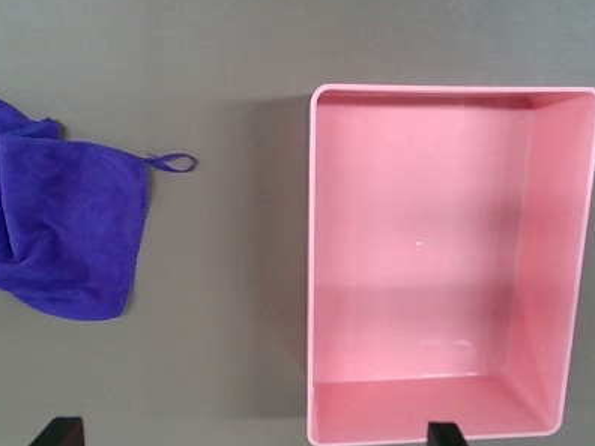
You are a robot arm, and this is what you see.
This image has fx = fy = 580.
The range from the camera to the spot at (304, 47) is 0.53 m.
The spot at (519, 0) has a depth from the camera of 0.54 m.
The spot at (27, 283) is at a depth of 0.55 m.
